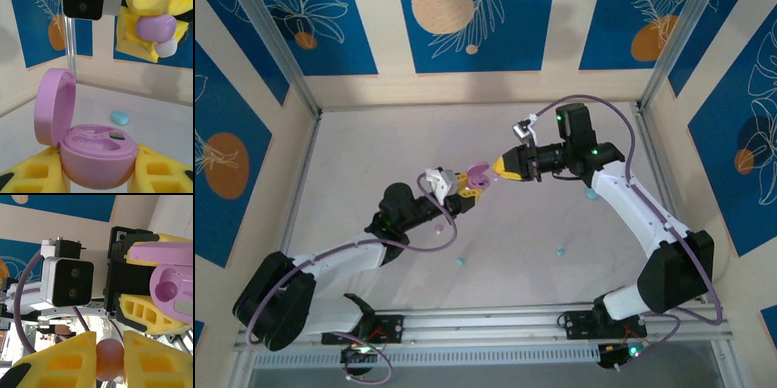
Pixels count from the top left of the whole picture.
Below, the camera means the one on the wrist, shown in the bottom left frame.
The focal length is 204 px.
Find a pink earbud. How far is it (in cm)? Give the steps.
Location: (110, 358)
Opposite edges: (110, 338), (110, 381)
Size in the image = 381 − 338 = 43 px
Actual size ≈ 1.8 cm
Depth = focal length × actual size / size in the image = 204 × 1.8 / 43 = 8.5 cm
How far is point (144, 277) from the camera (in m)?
0.202
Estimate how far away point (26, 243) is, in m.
0.725
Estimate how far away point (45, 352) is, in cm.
7.0
